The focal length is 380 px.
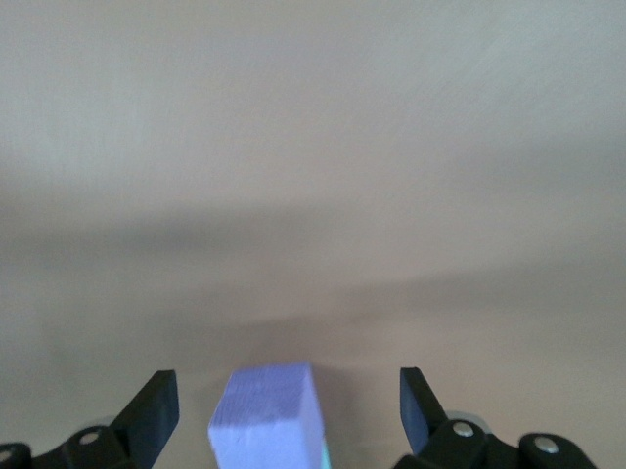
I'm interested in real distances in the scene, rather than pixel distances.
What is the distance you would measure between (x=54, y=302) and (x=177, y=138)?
0.16m

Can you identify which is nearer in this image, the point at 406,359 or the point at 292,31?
the point at 292,31

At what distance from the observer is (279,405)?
22.7 cm

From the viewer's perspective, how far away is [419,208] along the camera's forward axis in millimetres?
242

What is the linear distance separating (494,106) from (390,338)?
0.539ft

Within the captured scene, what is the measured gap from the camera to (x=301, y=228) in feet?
0.82

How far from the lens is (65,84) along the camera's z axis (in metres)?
0.24

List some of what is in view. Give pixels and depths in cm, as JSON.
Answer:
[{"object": "purple block", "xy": [270, 415], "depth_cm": 21.9}]

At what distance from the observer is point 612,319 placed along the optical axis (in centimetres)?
25.0

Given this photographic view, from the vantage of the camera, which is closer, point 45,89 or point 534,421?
point 45,89

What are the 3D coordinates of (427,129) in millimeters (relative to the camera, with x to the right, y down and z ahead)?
(69, -65, 230)

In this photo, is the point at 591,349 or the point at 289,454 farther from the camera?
the point at 591,349

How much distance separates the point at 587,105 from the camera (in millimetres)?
220

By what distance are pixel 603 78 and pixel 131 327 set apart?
0.35m

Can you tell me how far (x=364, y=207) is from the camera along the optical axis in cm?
24.4

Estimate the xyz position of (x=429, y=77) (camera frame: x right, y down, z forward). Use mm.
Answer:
(68, -94, 223)

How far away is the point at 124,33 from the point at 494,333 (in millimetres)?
308

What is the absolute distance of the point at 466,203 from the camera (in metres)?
0.24
